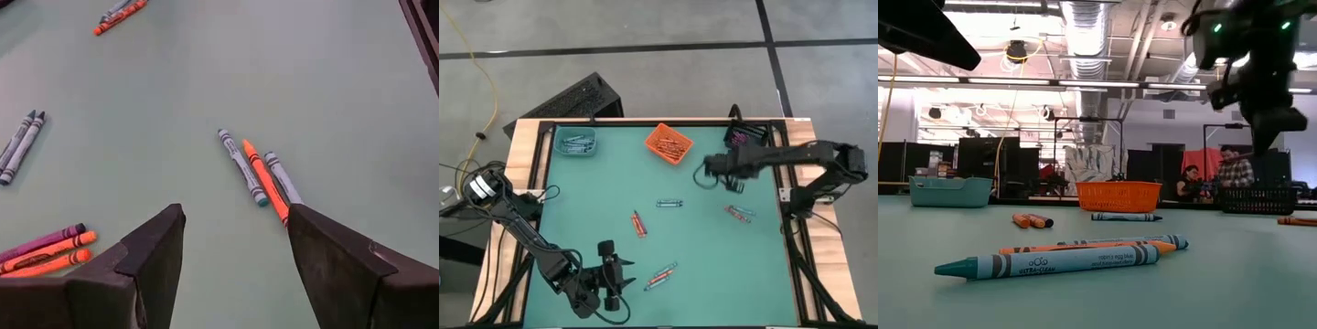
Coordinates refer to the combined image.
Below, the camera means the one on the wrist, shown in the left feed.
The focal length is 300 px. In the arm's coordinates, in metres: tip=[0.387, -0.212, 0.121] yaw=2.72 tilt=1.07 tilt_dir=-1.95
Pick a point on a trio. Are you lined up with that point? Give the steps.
Trio: pixel (260, 172)
Where the gripper would land, going straight down: (238, 308)
Error right in the image ≈ 0.023 m
Error up in the image ≈ 0.095 m
Image right, in the arm's axes = (cos(yaw), sin(yaw)) = (cos(2.72), sin(2.72)) = (-0.912, 0.409)
Image up, in the arm's axes = (-sin(yaw), cos(yaw)) = (-0.409, -0.912)
Move = error right · image right + error up · image up = 0.023 · (-0.912, 0.409) + 0.095 · (-0.409, -0.912) = (-0.060, -0.077) m
New position = tip + move = (0.387, -0.212) + (-0.060, -0.077) = (0.327, -0.289) m
Length of the move = √((-0.060)² + (-0.077)²) = 0.098 m
Lined up (within 0.02 m)? 0.098 ≥ 0.02, so no
